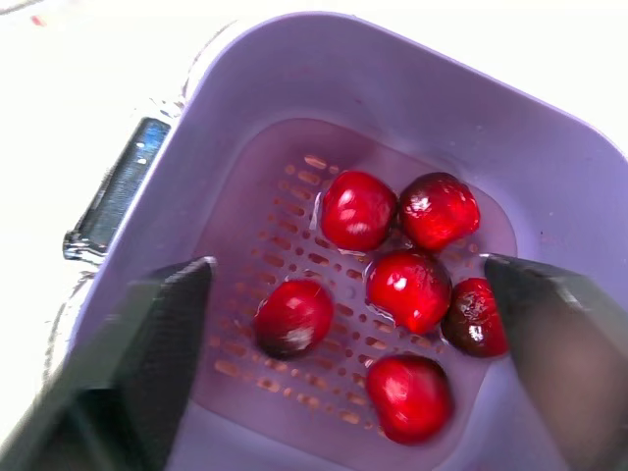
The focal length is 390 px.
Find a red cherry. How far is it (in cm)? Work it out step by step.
Location: (439, 213)
Opposite edges: (404, 227), (470, 191)
Size in pixels = sqrt((470 - 404)^2 + (227 - 191)^2) = 75 px
Actual size ≈ 2.9 cm
Distance from the camera = focal length * actual size / size in pixels = 390 * 2.9 / 75 = 15.1 cm
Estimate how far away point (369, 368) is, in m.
0.160
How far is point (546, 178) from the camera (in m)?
0.133
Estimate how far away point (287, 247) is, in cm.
16.2
